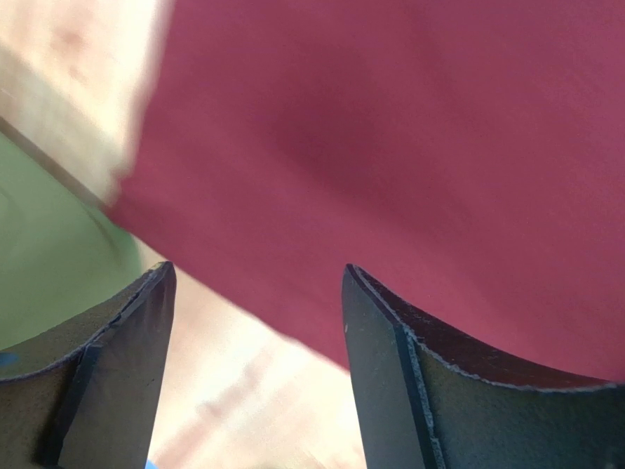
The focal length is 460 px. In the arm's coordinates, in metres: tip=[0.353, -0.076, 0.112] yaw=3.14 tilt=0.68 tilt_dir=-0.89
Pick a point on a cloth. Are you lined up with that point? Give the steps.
Cloth: at (424, 122)
Going straight down, the gripper lands at: (350, 196)
Offset right in the image: about 0.032 m
Offset up in the image: about 0.040 m
Image right, in the arm's axes = (cos(yaw), sin(yaw)) = (cos(3.14), sin(3.14)) = (-1.000, 0.002)
Image up, in the arm's axes = (-sin(yaw), cos(yaw)) = (-0.002, -1.000)
Move = offset right * image right + offset up * image up = 0.032 * (-1.000, 0.002) + 0.040 * (-0.002, -1.000) = (-0.032, -0.040) m
New position = tip + move = (0.353, -0.076) + (-0.032, -0.040) = (0.321, -0.116) m
Length of the move = sqrt((-0.032)^2 + (-0.040)^2) = 0.051 m
Lined up (within 0.02 m)? 0.051 >= 0.02, so no
